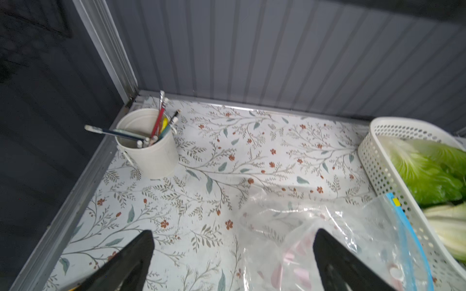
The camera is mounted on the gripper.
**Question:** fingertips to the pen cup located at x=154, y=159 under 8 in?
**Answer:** No.

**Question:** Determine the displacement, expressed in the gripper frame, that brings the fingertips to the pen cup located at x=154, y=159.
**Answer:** Left: 5.9 in; down: 2.9 in; forward: 8.0 in.

